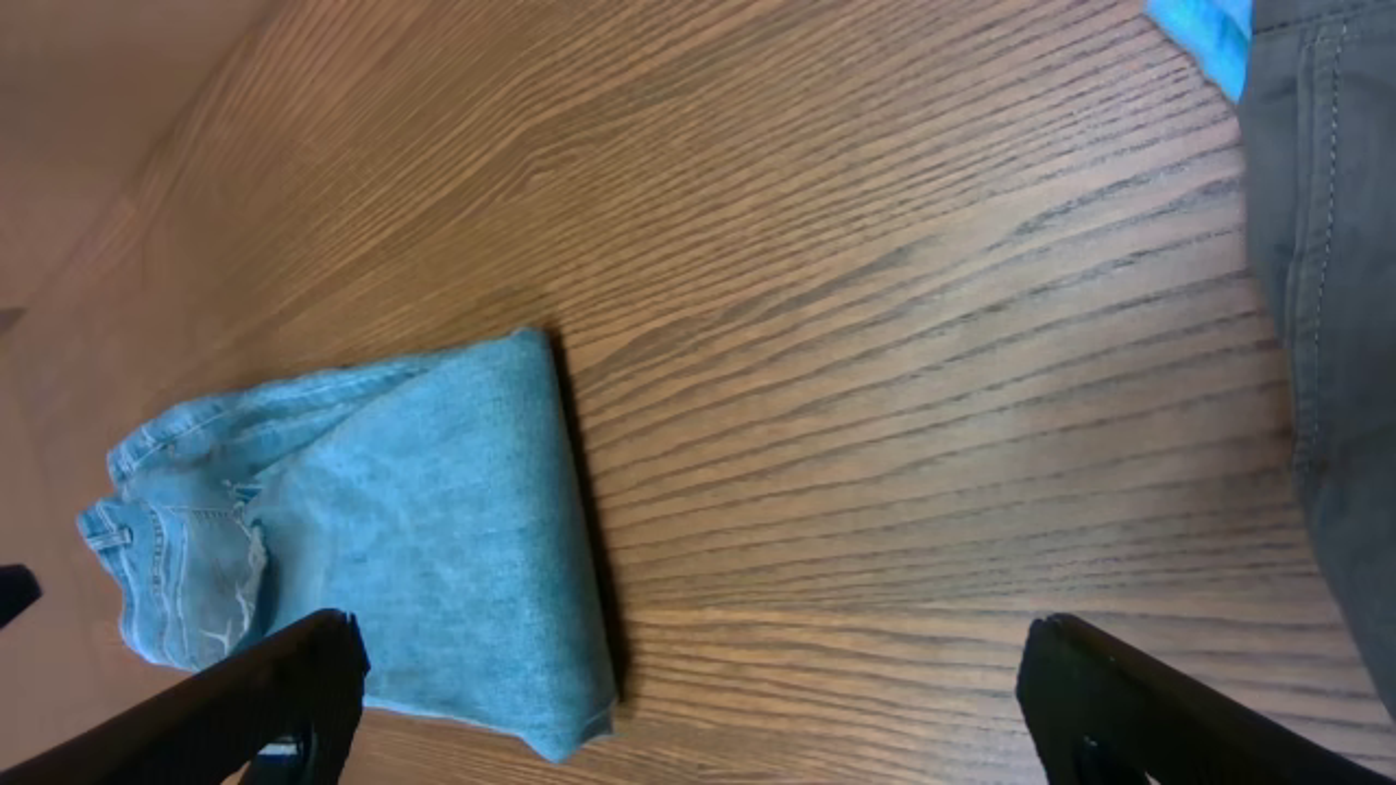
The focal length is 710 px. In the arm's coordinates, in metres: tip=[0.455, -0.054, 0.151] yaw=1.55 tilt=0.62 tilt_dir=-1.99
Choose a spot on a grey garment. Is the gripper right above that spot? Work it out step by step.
Grey garment: at (1320, 79)
Going straight down, the gripper lands at: (968, 420)
Offset right in the picture: about 0.069 m
Offset up in the picture: about 0.086 m
Picture right, in the arm's axes = (cos(yaw), sin(yaw)) = (cos(1.55), sin(1.55)) = (0.021, 1.000)
Picture up, in the arm's axes = (-sin(yaw), cos(yaw)) = (-1.000, 0.021)
Move = offset right * picture right + offset up * picture up = 0.069 * (0.021, 1.000) + 0.086 * (-1.000, 0.021) = (-0.085, 0.071) m
Goal = tip + move = (0.455, -0.054) + (-0.085, 0.071) = (0.370, 0.017) m
Length of the move = sqrt((-0.085)^2 + 0.071^2) = 0.111 m
Lined up (within 0.02 m)? 0.111 >= 0.02, so no
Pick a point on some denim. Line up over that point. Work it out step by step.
Denim: at (360, 489)
Going straight down, the gripper lands at: (968, 420)
Offset right in the picture: about -0.322 m
Offset up in the picture: about -0.084 m
Picture right, in the arm's axes = (cos(yaw), sin(yaw)) = (cos(1.55), sin(1.55)) = (0.021, 1.000)
Picture up, in the arm's axes = (-sin(yaw), cos(yaw)) = (-1.000, 0.021)
Move = offset right * picture right + offset up * picture up = -0.322 * (0.021, 1.000) + (-0.084) * (-1.000, 0.021) = (0.077, -0.324) m
Goal = tip + move = (0.455, -0.054) + (0.077, -0.324) = (0.532, -0.378) m
Length of the move = sqrt(0.077^2 + (-0.324)^2) = 0.333 m
Already lined up (within 0.02 m)? 0.333 >= 0.02, so no
